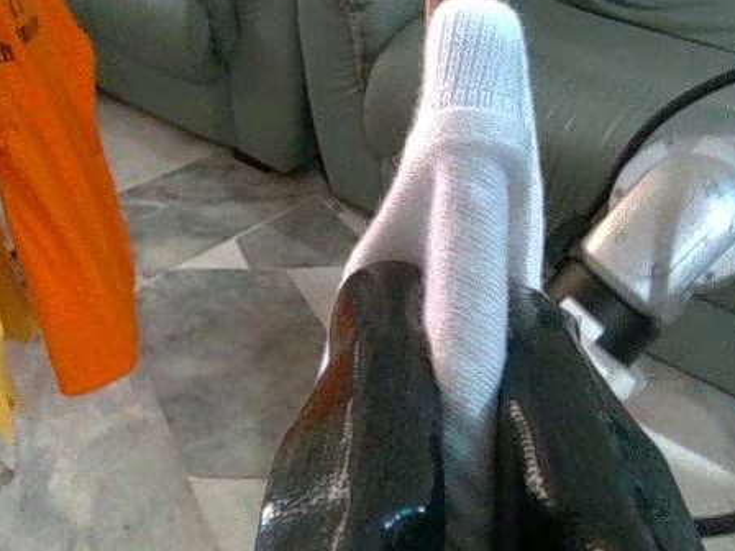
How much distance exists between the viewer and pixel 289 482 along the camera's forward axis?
0.203 feet

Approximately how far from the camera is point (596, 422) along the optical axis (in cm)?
6.3

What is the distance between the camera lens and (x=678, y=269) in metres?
0.256

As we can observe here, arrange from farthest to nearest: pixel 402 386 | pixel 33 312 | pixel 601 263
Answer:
pixel 33 312
pixel 601 263
pixel 402 386

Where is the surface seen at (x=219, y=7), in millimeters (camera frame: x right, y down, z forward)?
(-286, -518, 1277)

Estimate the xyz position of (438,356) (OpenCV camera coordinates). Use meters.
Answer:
(0.007, 0.008, 0.069)

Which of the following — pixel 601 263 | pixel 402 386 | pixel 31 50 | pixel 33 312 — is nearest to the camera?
pixel 402 386

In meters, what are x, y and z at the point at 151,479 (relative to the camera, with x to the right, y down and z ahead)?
(-0.315, 0.299, 0.987)

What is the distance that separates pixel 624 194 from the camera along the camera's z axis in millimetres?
271

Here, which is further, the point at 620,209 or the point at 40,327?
the point at 40,327

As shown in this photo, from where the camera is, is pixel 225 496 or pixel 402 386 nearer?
pixel 402 386

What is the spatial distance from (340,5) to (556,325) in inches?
44.29

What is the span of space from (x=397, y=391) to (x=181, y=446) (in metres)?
1.031

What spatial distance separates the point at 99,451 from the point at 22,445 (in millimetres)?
120

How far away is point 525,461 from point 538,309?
0.021 meters

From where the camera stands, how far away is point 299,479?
6.1 centimetres

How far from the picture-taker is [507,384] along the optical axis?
0.068 meters

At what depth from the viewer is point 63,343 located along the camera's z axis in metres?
0.904

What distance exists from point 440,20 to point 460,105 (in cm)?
1.3

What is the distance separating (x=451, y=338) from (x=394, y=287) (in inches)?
0.47

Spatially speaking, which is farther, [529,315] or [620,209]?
[620,209]

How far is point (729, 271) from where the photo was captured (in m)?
0.260

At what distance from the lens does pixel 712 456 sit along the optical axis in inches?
39.97
